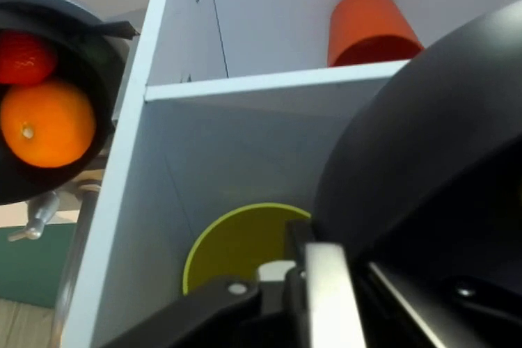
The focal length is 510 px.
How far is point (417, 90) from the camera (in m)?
0.126
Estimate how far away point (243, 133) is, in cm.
22.4
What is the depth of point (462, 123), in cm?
11.1
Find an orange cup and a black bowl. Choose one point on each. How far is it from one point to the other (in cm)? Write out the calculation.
Orange cup: pixel (374, 27), depth ~ 37.6 cm
Black bowl: pixel (433, 117), depth ~ 11.7 cm
Offset in the image plane ~ 11.9 cm
Depth offset = 37.6 - 11.7 = 25.9 cm
Total distance = sqrt(offset in the image plane**2 + depth offset**2) = sqrt(11.9**2 + 25.9**2) = 28.5 cm
